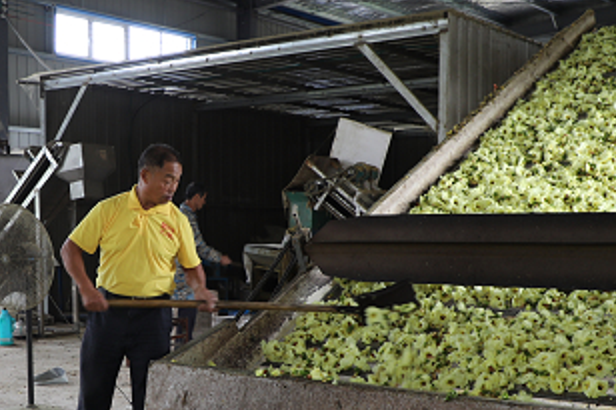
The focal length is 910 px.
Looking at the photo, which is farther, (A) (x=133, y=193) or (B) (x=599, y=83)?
(B) (x=599, y=83)

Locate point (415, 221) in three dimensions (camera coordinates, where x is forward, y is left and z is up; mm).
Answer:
(3807, -424, -71)

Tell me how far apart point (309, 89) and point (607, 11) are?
913cm

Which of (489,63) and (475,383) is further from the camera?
(489,63)

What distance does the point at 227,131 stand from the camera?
15.8 metres

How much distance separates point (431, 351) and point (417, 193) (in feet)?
6.30

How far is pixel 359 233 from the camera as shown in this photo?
3906mm

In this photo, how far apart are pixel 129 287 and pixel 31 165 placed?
24.2 feet

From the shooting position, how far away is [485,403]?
11.9 ft

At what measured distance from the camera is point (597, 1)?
19994mm

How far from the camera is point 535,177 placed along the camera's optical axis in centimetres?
623

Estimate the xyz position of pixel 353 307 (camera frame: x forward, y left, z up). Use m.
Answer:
(4.24, -0.20, -0.47)

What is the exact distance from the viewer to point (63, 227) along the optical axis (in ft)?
38.8

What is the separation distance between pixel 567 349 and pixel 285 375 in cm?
132

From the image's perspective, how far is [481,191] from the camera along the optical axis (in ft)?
20.1

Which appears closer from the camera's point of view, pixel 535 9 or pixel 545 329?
pixel 545 329

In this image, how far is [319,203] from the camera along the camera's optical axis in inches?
421

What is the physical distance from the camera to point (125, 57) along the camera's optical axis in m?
18.4

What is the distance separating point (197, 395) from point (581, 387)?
174 cm

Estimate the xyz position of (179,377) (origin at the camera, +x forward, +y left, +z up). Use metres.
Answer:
(4.37, 0.63, -0.84)

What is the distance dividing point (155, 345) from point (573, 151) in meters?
3.27

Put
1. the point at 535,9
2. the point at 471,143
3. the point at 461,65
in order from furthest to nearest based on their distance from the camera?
the point at 535,9 → the point at 461,65 → the point at 471,143

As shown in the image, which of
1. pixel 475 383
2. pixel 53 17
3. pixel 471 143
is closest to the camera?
pixel 475 383
